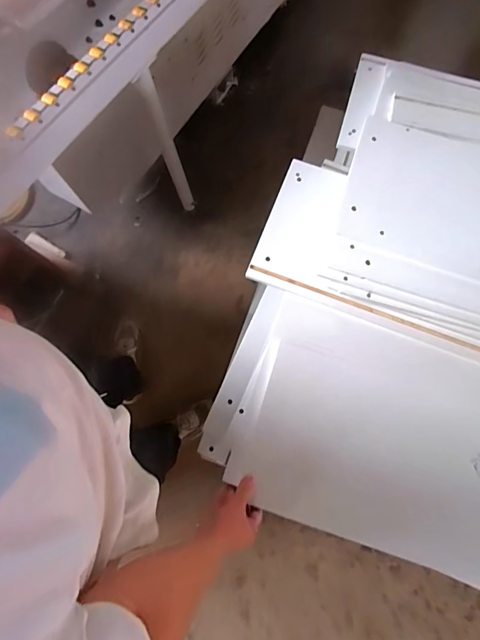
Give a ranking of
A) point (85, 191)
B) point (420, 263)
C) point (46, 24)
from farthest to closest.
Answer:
point (85, 191) → point (46, 24) → point (420, 263)

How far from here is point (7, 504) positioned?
244 mm

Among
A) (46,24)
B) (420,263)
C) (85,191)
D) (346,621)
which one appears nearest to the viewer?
(420,263)

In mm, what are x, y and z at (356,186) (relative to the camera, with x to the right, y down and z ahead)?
(254, -296, 773)

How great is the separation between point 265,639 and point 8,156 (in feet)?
4.802

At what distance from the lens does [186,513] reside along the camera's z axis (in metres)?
1.166

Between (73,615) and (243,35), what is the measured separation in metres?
1.941

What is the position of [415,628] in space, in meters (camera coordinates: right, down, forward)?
(0.534, 0.897, 1.292)

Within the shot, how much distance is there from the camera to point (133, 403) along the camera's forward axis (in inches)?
56.82

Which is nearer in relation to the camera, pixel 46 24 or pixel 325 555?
pixel 46 24

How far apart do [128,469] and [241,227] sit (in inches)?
47.54

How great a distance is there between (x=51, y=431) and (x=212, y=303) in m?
1.272

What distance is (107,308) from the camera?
1.528 metres

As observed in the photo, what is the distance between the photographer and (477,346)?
77.3cm

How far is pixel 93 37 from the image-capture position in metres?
0.912

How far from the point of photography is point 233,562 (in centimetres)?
136.0

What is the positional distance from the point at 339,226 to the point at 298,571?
114.2 centimetres

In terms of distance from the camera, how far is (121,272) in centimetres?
158.2

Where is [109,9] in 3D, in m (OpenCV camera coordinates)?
(-0.346, -0.822, 0.897)

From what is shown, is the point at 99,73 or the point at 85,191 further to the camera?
the point at 85,191

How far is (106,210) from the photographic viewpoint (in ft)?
5.321

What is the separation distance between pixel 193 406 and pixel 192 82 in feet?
3.967

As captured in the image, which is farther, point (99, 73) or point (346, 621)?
point (346, 621)
